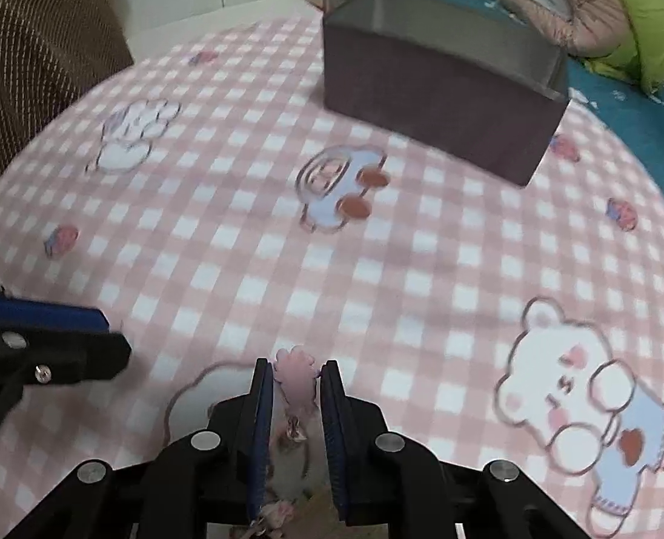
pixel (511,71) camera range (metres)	0.224
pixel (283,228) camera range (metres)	0.185
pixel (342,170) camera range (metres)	0.205
